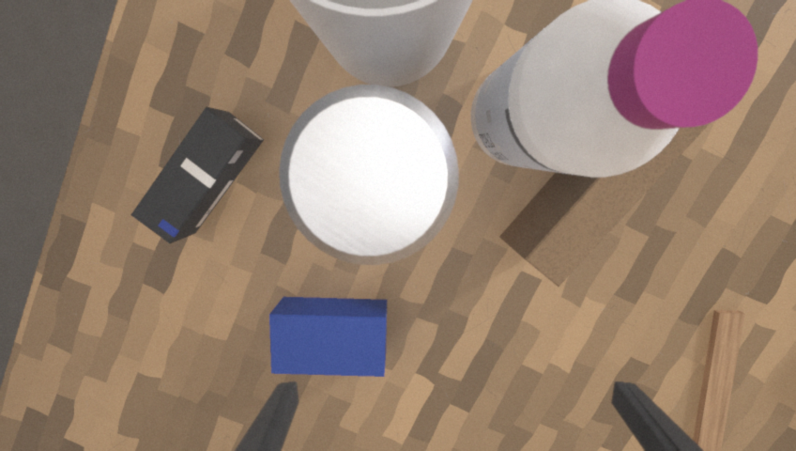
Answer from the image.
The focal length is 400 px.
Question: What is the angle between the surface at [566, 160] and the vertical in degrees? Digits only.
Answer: 31

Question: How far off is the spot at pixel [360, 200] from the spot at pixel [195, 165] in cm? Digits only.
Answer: 14.3

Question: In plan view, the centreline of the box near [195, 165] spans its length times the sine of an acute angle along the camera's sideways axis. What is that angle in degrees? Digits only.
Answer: 37

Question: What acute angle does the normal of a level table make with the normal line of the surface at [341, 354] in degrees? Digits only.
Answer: 0

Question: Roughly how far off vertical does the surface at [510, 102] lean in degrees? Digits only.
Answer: 0

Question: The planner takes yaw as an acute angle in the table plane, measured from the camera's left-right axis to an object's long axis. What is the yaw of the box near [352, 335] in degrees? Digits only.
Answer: 2

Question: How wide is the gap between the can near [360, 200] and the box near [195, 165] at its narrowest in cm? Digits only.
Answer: 4.8

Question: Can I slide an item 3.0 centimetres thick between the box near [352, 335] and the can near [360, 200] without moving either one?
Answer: yes

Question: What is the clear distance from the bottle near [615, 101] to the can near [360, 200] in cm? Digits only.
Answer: 3.0

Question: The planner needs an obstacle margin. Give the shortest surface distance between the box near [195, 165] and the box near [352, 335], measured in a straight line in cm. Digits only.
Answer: 6.8

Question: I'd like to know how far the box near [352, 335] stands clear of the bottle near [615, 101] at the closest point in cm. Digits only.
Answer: 11.1

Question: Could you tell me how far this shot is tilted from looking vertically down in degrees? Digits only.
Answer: 11

